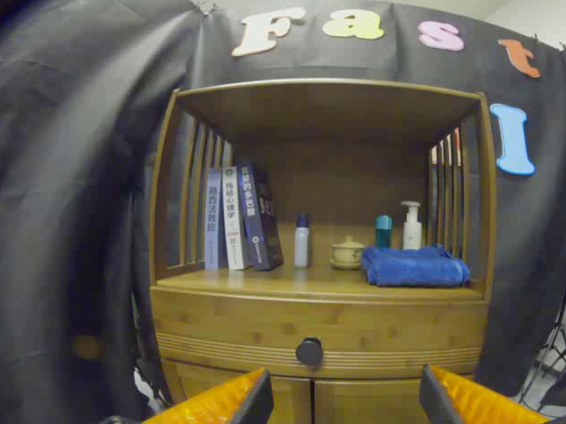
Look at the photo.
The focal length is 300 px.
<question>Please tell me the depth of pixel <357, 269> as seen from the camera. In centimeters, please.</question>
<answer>63.7 centimeters</answer>
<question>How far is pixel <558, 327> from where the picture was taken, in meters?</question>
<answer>0.770 meters</answer>
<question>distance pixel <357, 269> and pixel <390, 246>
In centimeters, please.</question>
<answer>10.1 centimeters</answer>
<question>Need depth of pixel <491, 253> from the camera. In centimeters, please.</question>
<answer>35.9 centimeters</answer>
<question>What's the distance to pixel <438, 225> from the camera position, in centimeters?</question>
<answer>62.1 centimeters</answer>
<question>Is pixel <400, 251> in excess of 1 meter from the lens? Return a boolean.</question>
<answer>false</answer>
